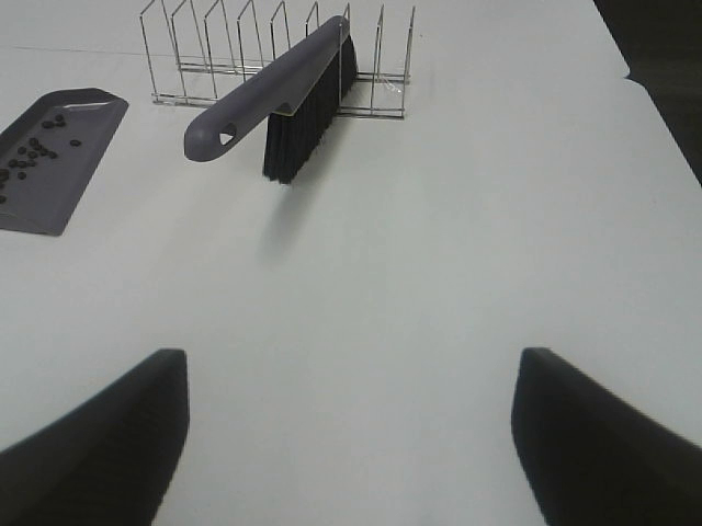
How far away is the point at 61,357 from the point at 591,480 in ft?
1.357

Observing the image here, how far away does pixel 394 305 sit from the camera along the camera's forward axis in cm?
44.9

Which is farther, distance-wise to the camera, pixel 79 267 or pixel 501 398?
pixel 79 267

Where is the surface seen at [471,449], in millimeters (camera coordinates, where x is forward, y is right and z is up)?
(367, 80, -137)

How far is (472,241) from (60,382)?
1.147 feet

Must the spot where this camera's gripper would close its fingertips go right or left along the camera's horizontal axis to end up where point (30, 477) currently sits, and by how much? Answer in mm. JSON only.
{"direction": "left", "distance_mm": 41}

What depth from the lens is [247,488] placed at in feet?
1.147

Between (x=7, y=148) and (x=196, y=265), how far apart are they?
0.280 metres

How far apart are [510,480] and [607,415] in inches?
11.77

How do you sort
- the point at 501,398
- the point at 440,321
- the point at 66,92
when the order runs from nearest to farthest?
the point at 501,398
the point at 440,321
the point at 66,92

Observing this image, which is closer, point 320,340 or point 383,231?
point 320,340

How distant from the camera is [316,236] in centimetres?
50.3

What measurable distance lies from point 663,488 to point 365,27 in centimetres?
80.6

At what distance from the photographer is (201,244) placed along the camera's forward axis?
1.622 feet

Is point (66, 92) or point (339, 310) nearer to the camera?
point (339, 310)

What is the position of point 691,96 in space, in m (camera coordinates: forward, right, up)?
(2.139, 1.313, 0.568)

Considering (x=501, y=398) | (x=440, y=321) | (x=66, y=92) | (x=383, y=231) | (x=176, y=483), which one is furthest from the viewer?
(x=66, y=92)

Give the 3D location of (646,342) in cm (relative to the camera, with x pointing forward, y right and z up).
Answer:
(42.6, 22.7, -7.6)

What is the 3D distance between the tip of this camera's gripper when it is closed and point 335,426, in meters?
0.273

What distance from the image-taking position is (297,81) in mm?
457

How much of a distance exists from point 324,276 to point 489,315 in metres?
0.140

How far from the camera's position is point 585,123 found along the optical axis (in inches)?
24.91

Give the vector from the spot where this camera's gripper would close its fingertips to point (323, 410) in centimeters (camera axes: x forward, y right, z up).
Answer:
(26.4, -2.0, -8.5)

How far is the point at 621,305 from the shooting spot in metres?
0.450

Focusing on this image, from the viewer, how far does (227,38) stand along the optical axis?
30.54 inches

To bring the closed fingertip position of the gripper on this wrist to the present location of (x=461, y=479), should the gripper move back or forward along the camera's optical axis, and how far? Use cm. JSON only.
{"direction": "forward", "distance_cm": 23.3}

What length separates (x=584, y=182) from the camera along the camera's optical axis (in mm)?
559
